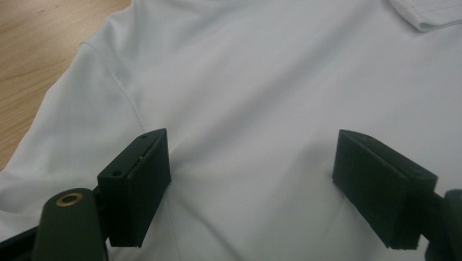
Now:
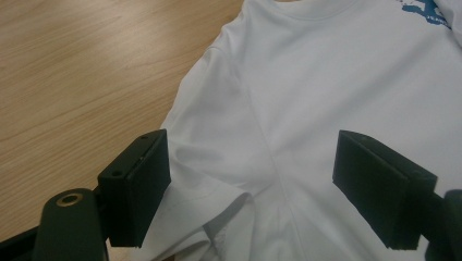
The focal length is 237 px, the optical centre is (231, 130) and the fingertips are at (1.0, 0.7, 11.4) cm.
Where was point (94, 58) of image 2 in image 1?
out of view
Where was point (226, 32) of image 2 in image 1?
[108, 22]
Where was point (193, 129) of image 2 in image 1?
[52, 154]
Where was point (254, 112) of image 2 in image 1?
[142, 120]
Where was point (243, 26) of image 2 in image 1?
[131, 13]
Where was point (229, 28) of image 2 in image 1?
[113, 18]
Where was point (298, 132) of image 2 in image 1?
[201, 136]
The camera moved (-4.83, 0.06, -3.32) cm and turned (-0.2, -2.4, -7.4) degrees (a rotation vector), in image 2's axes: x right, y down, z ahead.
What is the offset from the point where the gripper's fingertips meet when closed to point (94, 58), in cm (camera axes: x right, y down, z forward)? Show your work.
Match in image 1: out of view, so can't triangulate
Estimated depth ≈ 17.5 cm
Right of the camera = (x − centre x) × depth / focal length = (94 − 231) × 17.5 / 237 = -10.1 cm
Down from the camera = (y − centre y) × depth / focal length = (58 − 130) × 17.5 / 237 = -5.3 cm
From the fingertips = (right, down, depth) − fingertips = (-10.1, -5.3, 17.5) − (1.0, 0.7, 11.4) = (-11.1, -6.0, 6.1) cm
Between the fingers? no
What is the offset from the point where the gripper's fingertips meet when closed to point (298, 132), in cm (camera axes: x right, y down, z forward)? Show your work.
Match in image 1: (201, 136)
Lens distortion: small
Without the rotation = (201, 136) rotated by (0.2, 2.4, 7.4) degrees = (211, 132)
Disparity in x = 211 − 298 = -87 px
Pixels from centre = 211 − 231 = -20 px
Depth = (focal length × move right − pixels from centre × move ahead) / disparity = (237 × (-4.83) − (-20) × (-3.32)) / (-87) = (-1144.71 − 66.4) / (-87) = -1211.11 / (-87) = 13.9 cm
Right of the camera = (x − centre x) × depth / focal length = (298 − 231) × 13.9 / 237 = 3.9 cm
Down from the camera = (y − centre y) × depth / focal length = (132 − 130) × 13.9 / 237 = 0.1 cm
From the fingertips = (right, down, depth) − fingertips = (3.9, 0.1, 13.9) − (1.0, 0.7, 11.4) = (2.9, -0.6, 2.5) cm
Between the fingers? no
